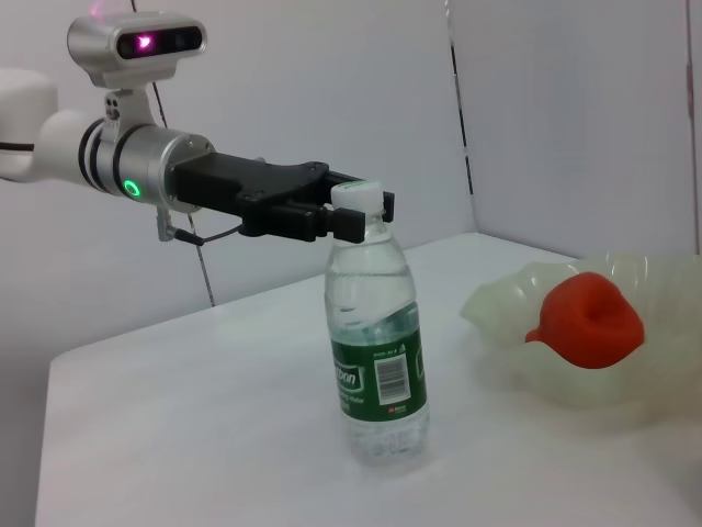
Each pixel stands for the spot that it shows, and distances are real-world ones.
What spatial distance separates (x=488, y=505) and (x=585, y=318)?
0.176 meters

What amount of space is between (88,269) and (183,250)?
0.112m

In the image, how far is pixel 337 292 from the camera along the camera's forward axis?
41.9 cm

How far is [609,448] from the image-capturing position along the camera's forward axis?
1.396 ft

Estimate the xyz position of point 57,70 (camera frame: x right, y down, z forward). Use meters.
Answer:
(-0.328, -0.212, 0.731)

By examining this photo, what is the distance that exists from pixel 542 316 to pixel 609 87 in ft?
0.896

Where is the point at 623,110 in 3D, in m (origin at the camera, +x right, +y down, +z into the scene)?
(0.260, -0.152, 0.658)

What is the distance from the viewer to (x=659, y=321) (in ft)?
1.869

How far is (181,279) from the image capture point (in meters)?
0.846

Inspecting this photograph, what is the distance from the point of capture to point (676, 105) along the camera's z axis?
60.0 cm

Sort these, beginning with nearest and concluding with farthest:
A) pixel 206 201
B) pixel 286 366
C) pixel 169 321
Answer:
pixel 206 201, pixel 286 366, pixel 169 321

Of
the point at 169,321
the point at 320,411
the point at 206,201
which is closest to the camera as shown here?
the point at 206,201

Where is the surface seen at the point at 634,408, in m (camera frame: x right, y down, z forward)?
(0.191, 0.099, 0.463)

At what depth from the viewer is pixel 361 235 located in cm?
39.7

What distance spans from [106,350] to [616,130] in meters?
0.605

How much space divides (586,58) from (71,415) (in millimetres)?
610

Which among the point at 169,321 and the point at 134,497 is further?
the point at 169,321

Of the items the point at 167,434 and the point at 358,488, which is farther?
the point at 167,434

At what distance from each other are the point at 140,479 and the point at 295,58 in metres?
0.537

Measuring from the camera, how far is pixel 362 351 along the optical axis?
41.7 centimetres

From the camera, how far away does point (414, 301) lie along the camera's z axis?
0.424 metres

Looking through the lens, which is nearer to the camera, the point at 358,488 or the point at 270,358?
the point at 358,488

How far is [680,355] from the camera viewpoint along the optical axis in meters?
0.512
